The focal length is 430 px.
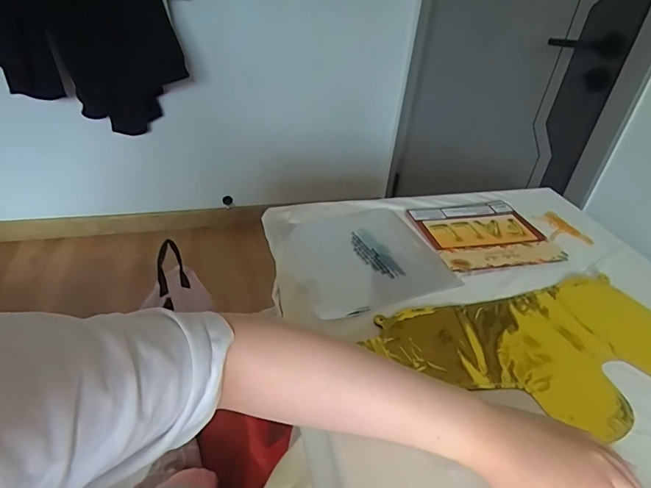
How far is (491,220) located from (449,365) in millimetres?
344

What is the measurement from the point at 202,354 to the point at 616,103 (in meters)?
1.001

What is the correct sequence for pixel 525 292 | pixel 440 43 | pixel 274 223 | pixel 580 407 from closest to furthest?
pixel 580 407, pixel 525 292, pixel 274 223, pixel 440 43

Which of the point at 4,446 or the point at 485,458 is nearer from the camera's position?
the point at 4,446

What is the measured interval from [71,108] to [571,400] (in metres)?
1.698

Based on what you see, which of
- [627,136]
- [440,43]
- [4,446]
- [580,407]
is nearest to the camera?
[4,446]

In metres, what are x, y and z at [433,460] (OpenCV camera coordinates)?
(0.096, 0.192, 0.379)

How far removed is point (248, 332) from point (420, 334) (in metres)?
0.214

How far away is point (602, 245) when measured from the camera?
2.309 ft

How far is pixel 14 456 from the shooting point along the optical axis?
0.708ft

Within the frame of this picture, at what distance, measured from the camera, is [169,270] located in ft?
3.953

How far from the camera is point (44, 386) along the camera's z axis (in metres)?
0.231

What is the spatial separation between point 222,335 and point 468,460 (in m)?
0.217

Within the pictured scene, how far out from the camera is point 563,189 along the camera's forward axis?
105.8 centimetres

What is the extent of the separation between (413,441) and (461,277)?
0.295 meters

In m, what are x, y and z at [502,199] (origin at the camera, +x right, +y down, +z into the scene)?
(0.331, -0.083, 0.797)

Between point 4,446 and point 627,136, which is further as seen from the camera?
point 627,136

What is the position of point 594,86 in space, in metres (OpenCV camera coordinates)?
(0.607, -0.356, 0.963)

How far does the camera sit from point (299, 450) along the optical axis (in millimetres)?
491

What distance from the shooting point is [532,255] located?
645 millimetres

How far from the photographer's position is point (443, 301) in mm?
560

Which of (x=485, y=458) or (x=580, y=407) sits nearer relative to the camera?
(x=485, y=458)

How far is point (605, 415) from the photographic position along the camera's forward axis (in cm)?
42.2
